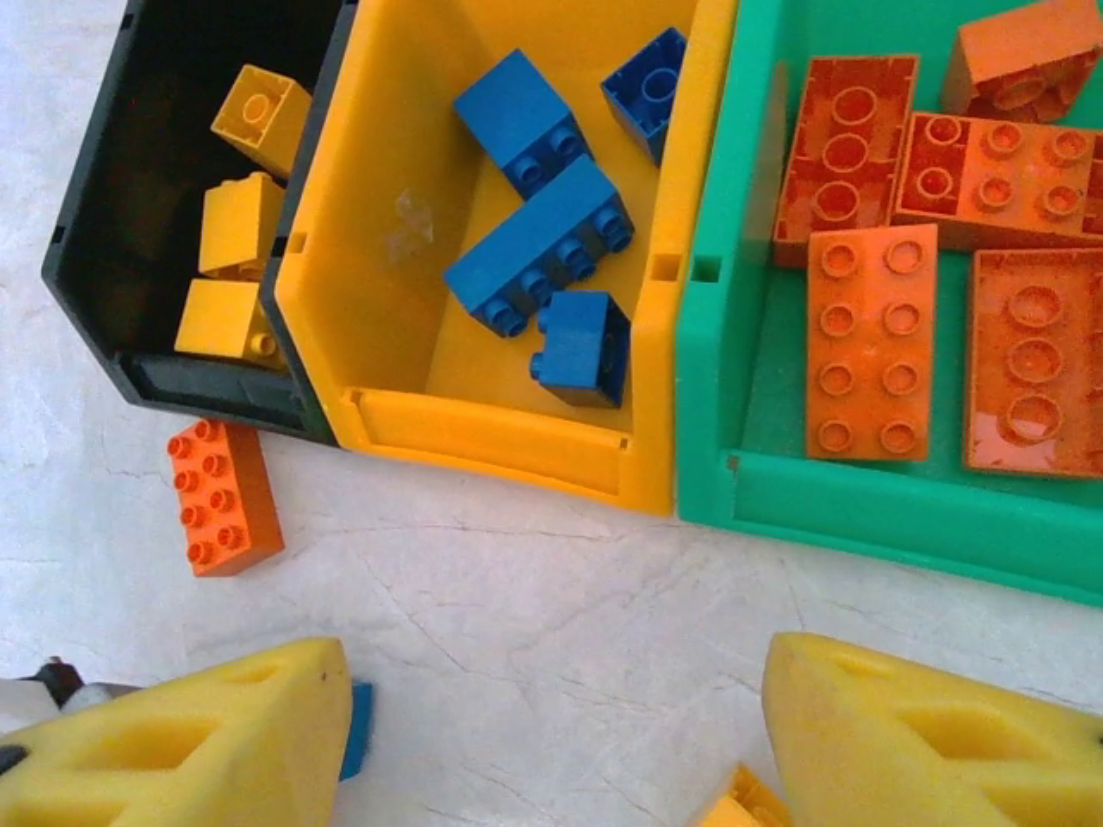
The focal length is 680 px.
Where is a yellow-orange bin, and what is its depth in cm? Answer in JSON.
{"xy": [362, 302], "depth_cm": 22.4}
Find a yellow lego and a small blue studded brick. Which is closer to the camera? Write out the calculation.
Yellow lego: pixel (262, 116), depth ~ 27.6 cm
Small blue studded brick: pixel (510, 111), depth ~ 24.0 cm
Compare the depths: 24.0 < 27.6
Closer: small blue studded brick
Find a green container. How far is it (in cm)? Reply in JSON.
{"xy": [1024, 533], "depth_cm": 15.6}
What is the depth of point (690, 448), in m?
0.17
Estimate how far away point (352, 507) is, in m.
0.28
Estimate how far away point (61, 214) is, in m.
0.26
